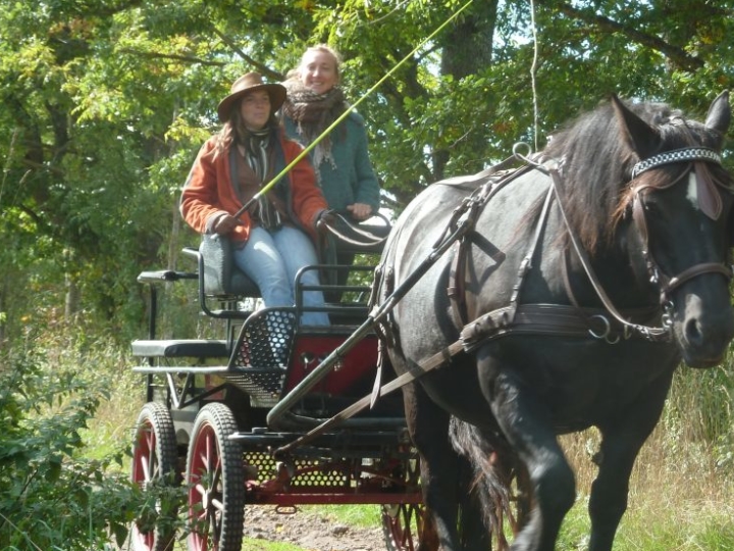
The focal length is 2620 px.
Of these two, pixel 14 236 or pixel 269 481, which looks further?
pixel 14 236

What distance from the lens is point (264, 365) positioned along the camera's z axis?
448 inches

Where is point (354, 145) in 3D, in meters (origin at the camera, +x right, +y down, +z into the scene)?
(-0.06, -0.65, 13.06)

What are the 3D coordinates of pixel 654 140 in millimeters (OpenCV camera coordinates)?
(803, -377, 7294)

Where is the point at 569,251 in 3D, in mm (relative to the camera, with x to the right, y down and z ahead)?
(606, -72, 7830)

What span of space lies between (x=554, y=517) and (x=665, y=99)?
10424 millimetres

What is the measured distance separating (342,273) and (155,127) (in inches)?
900

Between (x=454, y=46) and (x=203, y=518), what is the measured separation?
14632 millimetres

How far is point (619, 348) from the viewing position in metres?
7.81

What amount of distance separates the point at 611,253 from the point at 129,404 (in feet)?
54.8

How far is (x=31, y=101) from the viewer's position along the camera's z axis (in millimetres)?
43334

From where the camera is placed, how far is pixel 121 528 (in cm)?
918

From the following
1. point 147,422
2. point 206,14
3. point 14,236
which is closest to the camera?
point 147,422

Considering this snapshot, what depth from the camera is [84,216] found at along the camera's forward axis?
43143mm

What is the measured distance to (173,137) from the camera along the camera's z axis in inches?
1187

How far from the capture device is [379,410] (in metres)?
11.5

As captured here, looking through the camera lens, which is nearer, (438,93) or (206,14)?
(438,93)

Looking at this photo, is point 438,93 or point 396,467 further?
point 438,93

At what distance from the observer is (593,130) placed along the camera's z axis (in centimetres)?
784

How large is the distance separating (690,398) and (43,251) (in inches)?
1414

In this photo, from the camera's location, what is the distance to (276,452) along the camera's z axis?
11259 mm

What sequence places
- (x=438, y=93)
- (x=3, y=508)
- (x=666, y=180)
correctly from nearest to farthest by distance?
(x=666, y=180) → (x=3, y=508) → (x=438, y=93)

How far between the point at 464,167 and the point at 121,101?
40.0ft
